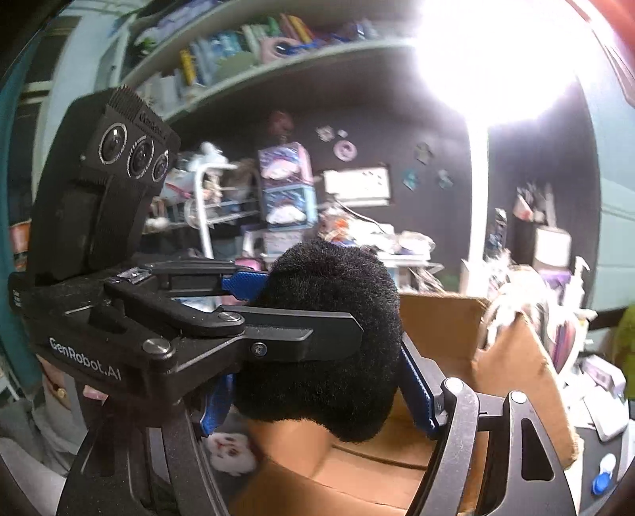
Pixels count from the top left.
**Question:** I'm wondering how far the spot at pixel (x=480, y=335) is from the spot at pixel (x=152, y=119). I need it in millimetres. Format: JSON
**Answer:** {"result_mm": 281}

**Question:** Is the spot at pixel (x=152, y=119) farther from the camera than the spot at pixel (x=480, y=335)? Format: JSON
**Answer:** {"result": false}

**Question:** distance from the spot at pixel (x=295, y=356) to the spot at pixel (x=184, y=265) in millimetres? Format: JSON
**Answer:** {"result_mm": 91}

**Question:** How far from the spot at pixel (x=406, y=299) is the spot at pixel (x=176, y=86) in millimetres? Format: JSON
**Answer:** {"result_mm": 721}

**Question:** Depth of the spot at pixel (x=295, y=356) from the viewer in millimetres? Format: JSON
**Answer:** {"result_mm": 80}

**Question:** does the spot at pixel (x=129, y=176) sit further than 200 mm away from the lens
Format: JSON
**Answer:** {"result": false}

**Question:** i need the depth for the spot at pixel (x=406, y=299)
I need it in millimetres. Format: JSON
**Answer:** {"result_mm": 200}

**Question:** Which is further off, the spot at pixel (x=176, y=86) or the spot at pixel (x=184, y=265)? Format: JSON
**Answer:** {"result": "spot at pixel (x=176, y=86)"}

